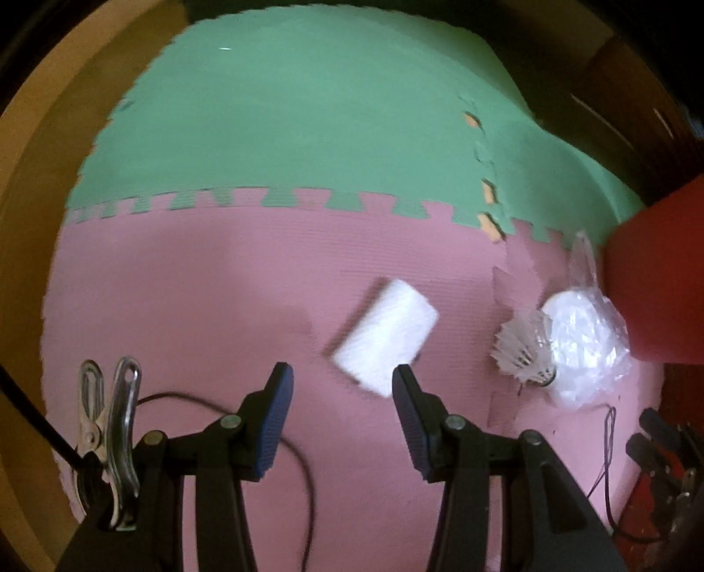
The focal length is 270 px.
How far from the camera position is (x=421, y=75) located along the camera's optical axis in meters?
0.270

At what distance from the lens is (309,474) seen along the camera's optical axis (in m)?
0.193

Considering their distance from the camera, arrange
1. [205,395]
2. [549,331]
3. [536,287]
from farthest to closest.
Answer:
[536,287], [205,395], [549,331]

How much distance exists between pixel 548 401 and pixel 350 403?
215 millimetres

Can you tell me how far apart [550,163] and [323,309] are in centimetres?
37.3

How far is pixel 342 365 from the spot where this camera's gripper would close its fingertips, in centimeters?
6.2

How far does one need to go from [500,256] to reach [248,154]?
0.271m

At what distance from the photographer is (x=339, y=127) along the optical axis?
0.244m

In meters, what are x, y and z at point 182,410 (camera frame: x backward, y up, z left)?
(-0.196, -0.099, 0.142)

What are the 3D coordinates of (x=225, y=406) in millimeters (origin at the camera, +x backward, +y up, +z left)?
(-199, -89, 97)

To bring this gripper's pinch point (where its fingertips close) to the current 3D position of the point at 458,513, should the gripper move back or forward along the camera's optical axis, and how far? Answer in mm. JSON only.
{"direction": "back", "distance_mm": 90}

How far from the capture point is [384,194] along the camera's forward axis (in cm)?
23.3

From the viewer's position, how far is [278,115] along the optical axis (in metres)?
0.245

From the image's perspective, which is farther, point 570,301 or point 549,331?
point 570,301

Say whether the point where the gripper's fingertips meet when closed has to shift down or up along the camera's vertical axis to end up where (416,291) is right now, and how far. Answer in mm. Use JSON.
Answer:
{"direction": "up", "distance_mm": 41}

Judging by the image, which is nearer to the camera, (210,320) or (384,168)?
(210,320)

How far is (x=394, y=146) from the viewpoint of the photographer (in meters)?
0.243

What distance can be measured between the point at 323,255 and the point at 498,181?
0.215 metres

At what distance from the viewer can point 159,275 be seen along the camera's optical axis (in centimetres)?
21.3

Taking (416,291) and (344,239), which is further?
(344,239)

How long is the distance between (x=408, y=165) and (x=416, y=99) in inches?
4.77

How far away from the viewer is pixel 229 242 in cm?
22.0

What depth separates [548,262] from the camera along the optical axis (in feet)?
0.762

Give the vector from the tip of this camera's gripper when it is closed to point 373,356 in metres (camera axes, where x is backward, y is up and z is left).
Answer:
(-0.061, -0.006, -0.023)

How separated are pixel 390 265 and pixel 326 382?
0.109 m

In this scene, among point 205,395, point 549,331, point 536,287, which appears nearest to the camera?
point 549,331

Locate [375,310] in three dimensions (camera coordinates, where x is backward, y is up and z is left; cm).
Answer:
(-19.7, -0.8, -2.5)
